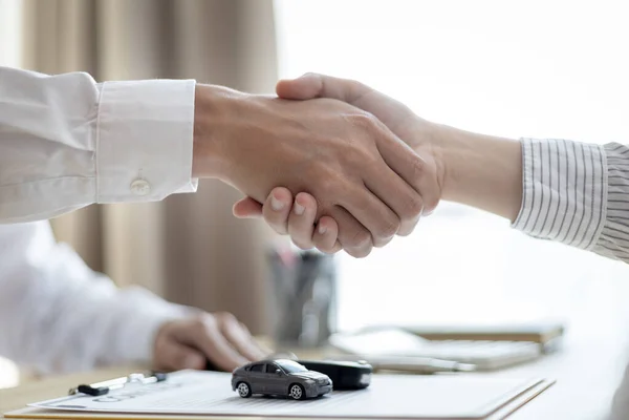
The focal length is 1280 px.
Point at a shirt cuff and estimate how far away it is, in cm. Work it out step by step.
Position in the image: (145, 140)
Opposite edges: (132, 201), (156, 80)
Span in pixels = √((156 - 132)² + (201 - 80)²) = 123 px
Physical span ≈ 9.2 cm
Depth = focal length × physical span / span in pixels = 1280 × 9.2 / 123 = 95.7 cm
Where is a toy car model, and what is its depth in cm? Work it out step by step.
Position in the image: (280, 380)
Opposite edges: (232, 376), (331, 383)
Span in pixels = √((331 - 232)² + (383 - 376)²) = 99 px
Physical span ≈ 6.2 cm
Depth = focal length × physical span / span in pixels = 1280 × 6.2 / 99 = 80.2 cm
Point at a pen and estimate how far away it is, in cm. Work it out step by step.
Position in the image: (412, 364)
Opposite edges: (334, 358), (475, 369)
Span in pixels = √((475 - 334)² + (369 - 358)²) = 141 px
Physical span ≈ 10.8 cm
Depth = focal length × physical span / span in pixels = 1280 × 10.8 / 141 = 98.0 cm
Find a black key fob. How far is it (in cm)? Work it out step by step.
Position in the image: (342, 373)
Opposite edges: (296, 360), (370, 379)
Span in pixels = √((370 - 296)² + (379 - 360)²) = 76 px
Physical span ≈ 5.0 cm
Depth = focal length × physical span / span in pixels = 1280 × 5.0 / 76 = 84.2 cm
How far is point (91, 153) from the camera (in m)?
0.937
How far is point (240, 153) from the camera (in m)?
0.999
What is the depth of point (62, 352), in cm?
118.1
